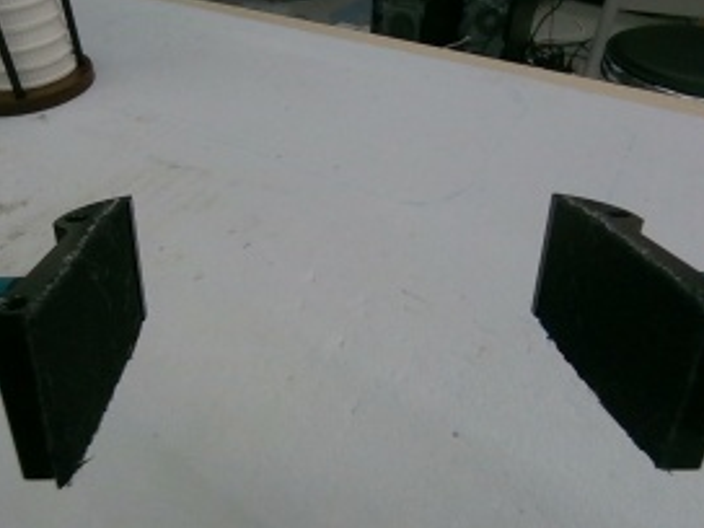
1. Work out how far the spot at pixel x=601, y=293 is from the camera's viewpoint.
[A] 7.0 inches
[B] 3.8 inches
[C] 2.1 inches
B
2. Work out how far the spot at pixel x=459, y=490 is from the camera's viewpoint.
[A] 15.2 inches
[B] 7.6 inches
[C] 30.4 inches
B
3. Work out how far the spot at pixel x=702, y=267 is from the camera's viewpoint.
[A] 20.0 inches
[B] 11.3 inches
B
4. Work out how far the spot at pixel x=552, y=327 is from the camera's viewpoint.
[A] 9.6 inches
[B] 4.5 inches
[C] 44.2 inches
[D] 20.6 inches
B
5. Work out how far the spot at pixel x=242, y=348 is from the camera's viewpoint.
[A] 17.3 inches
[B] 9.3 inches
B
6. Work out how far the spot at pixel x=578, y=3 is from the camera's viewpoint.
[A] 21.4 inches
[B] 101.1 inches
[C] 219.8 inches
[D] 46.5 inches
B
